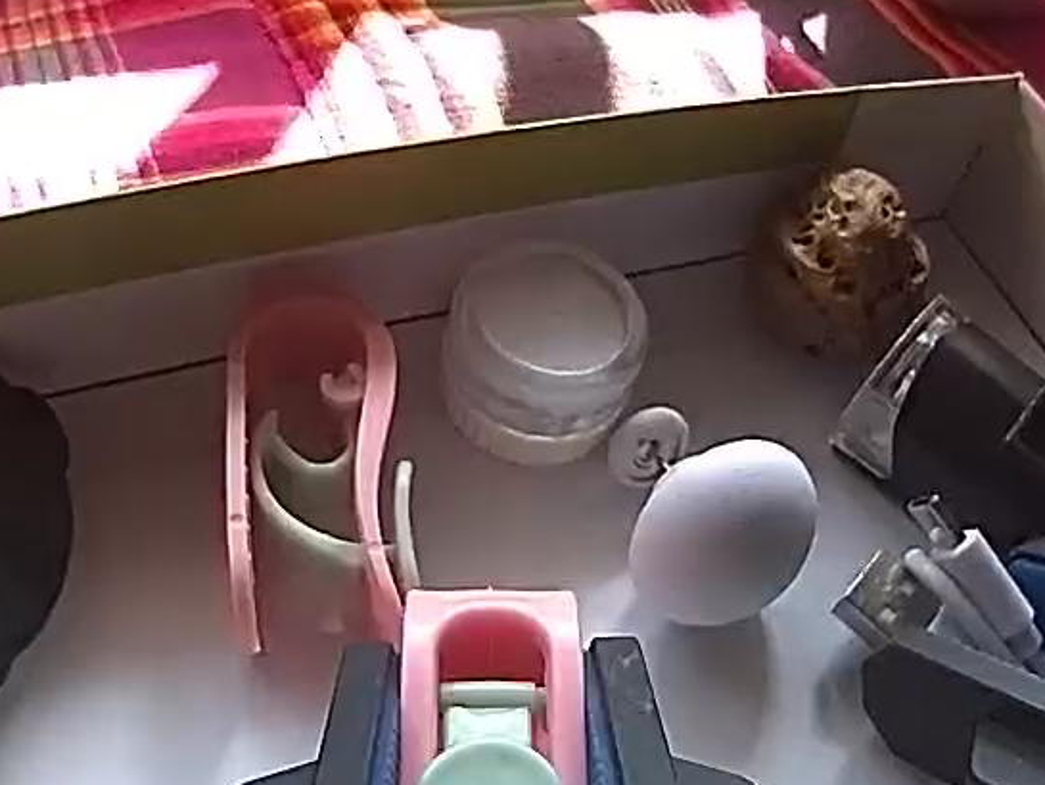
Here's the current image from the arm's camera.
To reach the small jar, does the grey egg need to go left or right, judging by the image?
a) right
b) left
b
Is the width of the small jar too great for fingers that open to 0.012 metres?
a) Yes
b) No
a
Compared to the small jar, which way vertically is the grey egg in the image, down or up?
a) down
b) up
a
